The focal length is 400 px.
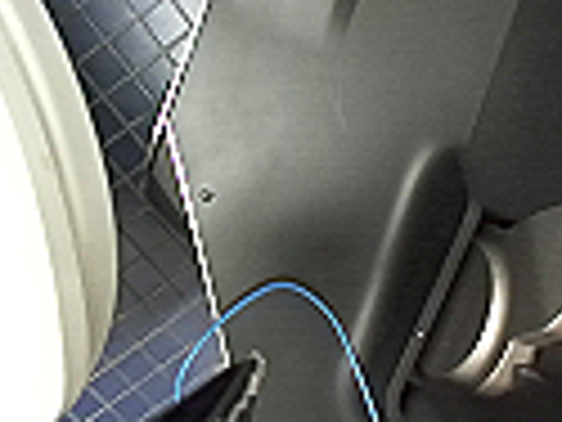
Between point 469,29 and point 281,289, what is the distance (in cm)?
25.4

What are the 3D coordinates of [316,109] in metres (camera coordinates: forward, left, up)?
(0.306, -0.027, 0.076)

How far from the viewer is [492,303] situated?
0.799 feet

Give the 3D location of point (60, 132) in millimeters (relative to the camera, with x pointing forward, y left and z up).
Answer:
(184, 97, 35)

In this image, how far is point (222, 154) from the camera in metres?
0.297

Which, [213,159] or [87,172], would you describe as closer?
[87,172]

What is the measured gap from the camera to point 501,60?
0.355m

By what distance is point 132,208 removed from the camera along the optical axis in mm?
616

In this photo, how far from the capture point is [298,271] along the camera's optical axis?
310 mm

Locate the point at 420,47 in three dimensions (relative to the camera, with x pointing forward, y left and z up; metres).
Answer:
(0.311, -0.109, 0.128)

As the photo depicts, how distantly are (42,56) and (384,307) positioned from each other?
0.266 metres

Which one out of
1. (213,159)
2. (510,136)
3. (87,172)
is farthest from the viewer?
(510,136)

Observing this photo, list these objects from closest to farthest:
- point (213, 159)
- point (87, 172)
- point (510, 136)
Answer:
point (87, 172), point (213, 159), point (510, 136)

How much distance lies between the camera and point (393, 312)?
0.304 metres

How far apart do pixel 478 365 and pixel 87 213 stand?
9.44 inches

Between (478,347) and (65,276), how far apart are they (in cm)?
23.2

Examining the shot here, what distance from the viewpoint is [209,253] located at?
0.978 ft

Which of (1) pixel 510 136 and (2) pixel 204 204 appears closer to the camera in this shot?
(2) pixel 204 204

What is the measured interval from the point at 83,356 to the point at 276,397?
0.172 meters

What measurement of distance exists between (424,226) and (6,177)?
0.257 m

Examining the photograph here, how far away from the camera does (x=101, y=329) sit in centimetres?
21.4

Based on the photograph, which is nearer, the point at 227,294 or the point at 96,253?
the point at 96,253

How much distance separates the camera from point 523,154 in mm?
354
